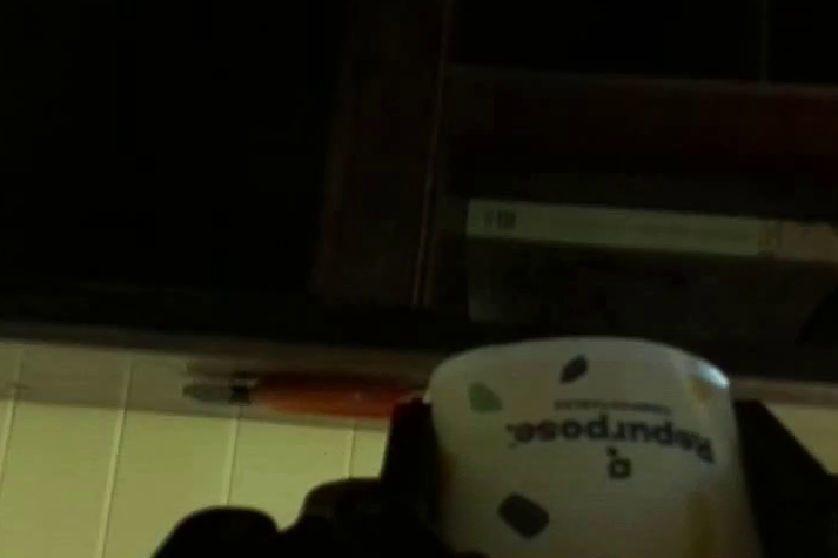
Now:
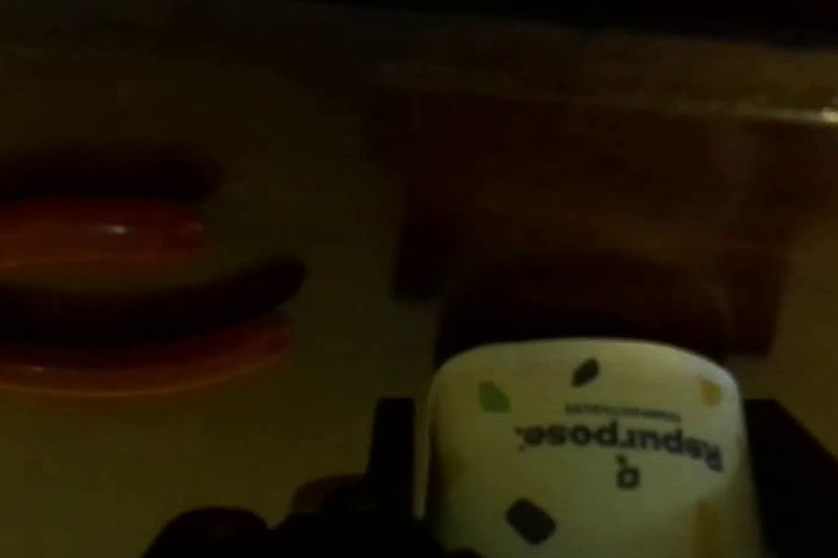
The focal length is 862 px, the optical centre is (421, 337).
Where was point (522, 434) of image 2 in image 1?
moved
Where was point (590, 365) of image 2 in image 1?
moved
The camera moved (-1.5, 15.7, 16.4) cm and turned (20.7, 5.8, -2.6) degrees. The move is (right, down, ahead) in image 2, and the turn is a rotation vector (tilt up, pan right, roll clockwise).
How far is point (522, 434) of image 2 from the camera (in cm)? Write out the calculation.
Same point in image 1: it moved, so can't triangulate
Depth ~ 13.7 cm
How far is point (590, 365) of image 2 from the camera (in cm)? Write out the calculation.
Same point in image 1: it moved, so can't triangulate
Depth ~ 14.2 cm
